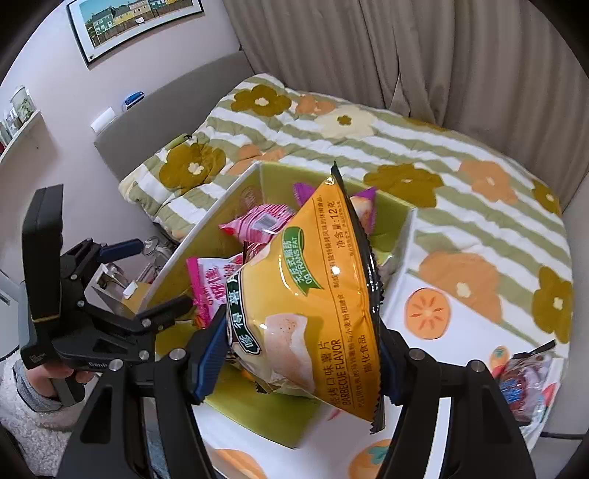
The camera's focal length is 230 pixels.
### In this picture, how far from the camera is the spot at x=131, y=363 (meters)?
Somewhere near 0.094 meters.

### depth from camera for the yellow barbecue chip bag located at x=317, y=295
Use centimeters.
Roughly 7.9 centimeters from the viewpoint.

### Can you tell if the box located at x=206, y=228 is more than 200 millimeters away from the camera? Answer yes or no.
yes

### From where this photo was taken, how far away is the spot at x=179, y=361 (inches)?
It's about 2.7 inches away.

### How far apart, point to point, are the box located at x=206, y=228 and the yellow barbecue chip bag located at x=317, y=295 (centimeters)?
Looks like 26.4 centimeters.

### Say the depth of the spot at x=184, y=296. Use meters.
Close to 0.166 meters.

